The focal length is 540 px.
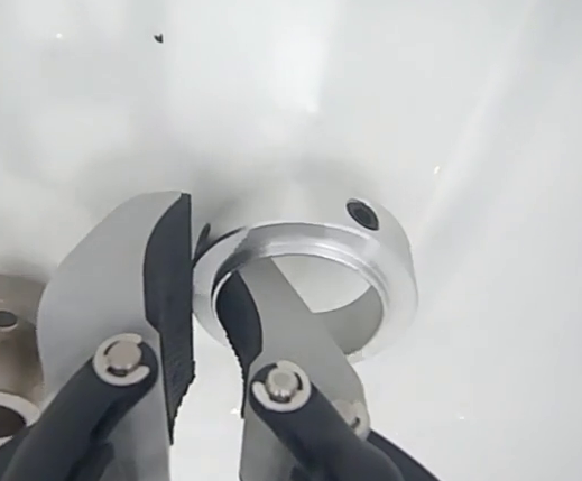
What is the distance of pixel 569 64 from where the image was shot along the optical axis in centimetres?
11.9

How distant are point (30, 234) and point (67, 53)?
45 millimetres

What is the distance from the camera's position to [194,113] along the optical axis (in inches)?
4.19

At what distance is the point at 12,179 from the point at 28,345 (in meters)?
0.043

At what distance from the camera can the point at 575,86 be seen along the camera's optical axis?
0.123 m

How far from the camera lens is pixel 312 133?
11.6cm

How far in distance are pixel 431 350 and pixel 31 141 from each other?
0.444ft

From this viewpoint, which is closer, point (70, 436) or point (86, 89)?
point (70, 436)

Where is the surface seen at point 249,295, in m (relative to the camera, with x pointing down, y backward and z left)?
(0.011, -0.112, 0.009)

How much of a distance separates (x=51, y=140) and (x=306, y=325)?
0.063 meters

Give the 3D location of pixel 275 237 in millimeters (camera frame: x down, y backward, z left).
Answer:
(-1, -115, 3)

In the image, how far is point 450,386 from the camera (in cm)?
19.7

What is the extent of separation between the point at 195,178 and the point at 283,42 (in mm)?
34

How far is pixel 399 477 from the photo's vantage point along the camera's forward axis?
0.078m

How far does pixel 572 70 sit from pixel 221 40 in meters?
0.074

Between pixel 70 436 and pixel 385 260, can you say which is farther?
pixel 385 260

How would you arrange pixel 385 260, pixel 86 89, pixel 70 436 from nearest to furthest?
pixel 70 436, pixel 86 89, pixel 385 260

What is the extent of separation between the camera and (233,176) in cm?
11.9

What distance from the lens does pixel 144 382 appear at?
0.082 metres

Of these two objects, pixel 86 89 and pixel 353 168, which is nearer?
pixel 86 89

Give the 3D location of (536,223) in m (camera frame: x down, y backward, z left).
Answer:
(-0.004, -0.149, -0.063)

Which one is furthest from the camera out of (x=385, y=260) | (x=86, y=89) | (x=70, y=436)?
(x=385, y=260)

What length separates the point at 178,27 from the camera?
0.310 ft
